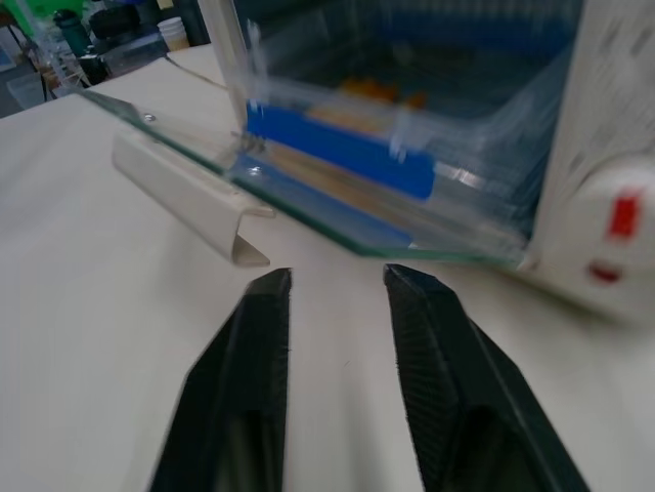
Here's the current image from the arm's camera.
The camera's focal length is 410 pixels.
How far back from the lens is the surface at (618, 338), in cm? That's 18.3 cm.
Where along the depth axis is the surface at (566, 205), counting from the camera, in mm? Its depth is about 168 mm.
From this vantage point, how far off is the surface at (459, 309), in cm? 7.3 cm from the camera.
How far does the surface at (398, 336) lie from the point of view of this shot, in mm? I'd say 89 mm.
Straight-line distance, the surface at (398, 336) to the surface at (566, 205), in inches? About 4.8 in apart.
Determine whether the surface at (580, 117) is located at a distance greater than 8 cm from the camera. Yes.
